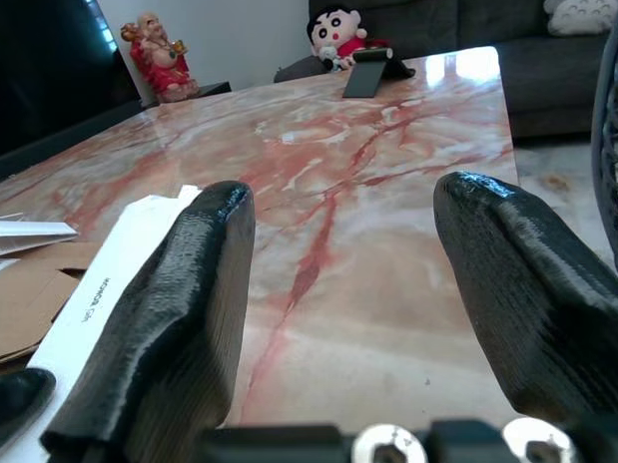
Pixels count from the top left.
Q: For this image, determine the depth of point (x=31, y=217). Answer in millimetres. Number only.
A: 502
Q: For this image, determine the depth of point (x=408, y=399). Answer in millimetres. Number only.
A: 176
Q: For this image, determine the depth of point (x=400, y=407). Answer in millimetres. Number only.
A: 174
Q: For this image, determine the depth of point (x=227, y=197). Answer in millimetres. Number only.
A: 81
Q: For this image, determine the depth of point (x=274, y=404). Answer in millimetres. Number only.
A: 191
Q: For this image, determine the depth of point (x=498, y=315). Answer in millimetres. Number only.
A: 72
